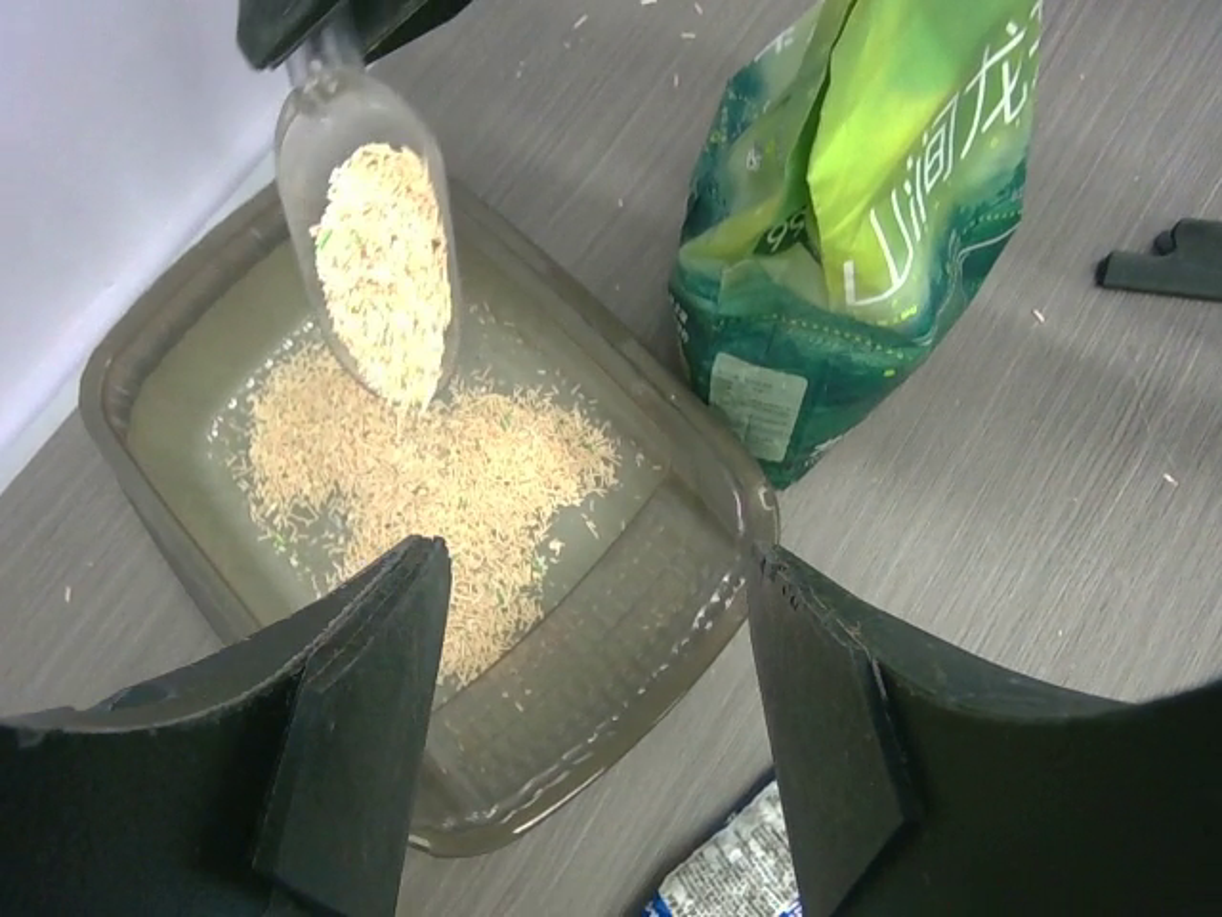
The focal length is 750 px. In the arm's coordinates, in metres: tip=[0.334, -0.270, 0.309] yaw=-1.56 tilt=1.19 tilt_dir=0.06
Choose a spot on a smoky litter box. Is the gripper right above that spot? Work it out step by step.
Smoky litter box: at (631, 600)
Spot straight below the gripper: (659, 640)
Gap right in the image ~ -0.013 m
Gap up in the image ~ 0.018 m
Image right, in the arm's axes = (cos(yaw), sin(yaw)) = (cos(-1.56), sin(-1.56)) = (0.011, -1.000)
Image up, in the arm's axes = (-sin(yaw), cos(yaw)) = (1.000, 0.011)
Move = gap right * image right + gap up * image up = -0.013 * (0.011, -1.000) + 0.018 * (1.000, 0.011) = (0.018, 0.013) m
New position = tip + move = (0.334, -0.270) + (0.018, 0.013) = (0.352, -0.257) m
Distance to move = sqrt(0.018**2 + 0.013**2) = 0.022 m
Lined up (within 0.02 m)? 0.022 >= 0.02, so no
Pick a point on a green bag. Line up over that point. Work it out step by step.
Green bag: at (854, 201)
Spot straight below the gripper: (659, 640)
Gap right in the image ~ 0.075 m
Gap up in the image ~ 0.126 m
Image right, in the arm's axes = (cos(yaw), sin(yaw)) = (cos(-1.56), sin(-1.56)) = (0.011, -1.000)
Image up, in the arm's axes = (-sin(yaw), cos(yaw)) = (1.000, 0.011)
Move = gap right * image right + gap up * image up = 0.075 * (0.011, -1.000) + 0.126 * (1.000, 0.011) = (0.127, -0.074) m
New position = tip + move = (0.334, -0.270) + (0.127, -0.074) = (0.461, -0.344) m
Distance to move = sqrt(0.127**2 + (-0.074)**2) = 0.147 m
Lined up to begin with (within 0.02 m)? 0.147 >= 0.02, so no
